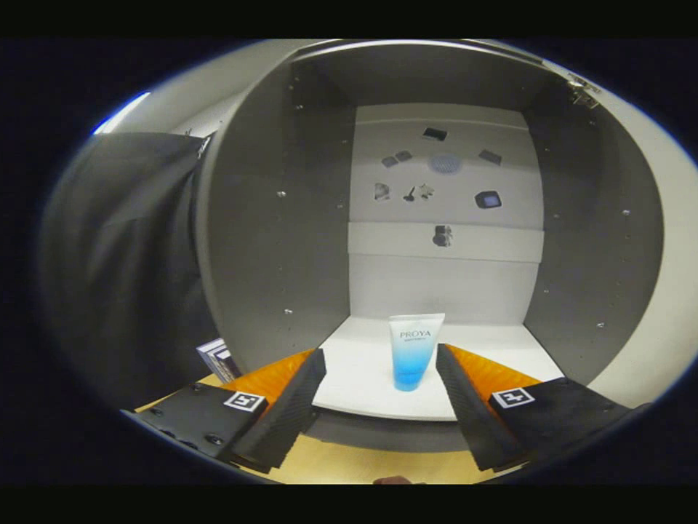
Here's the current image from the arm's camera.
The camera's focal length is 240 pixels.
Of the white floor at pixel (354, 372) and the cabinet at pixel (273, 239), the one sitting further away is the white floor.
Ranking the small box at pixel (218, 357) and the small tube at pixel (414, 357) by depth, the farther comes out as the small box.
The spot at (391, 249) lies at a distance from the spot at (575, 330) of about 0.352m.
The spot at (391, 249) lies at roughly 0.439m from the camera.
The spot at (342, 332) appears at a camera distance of 0.412m.
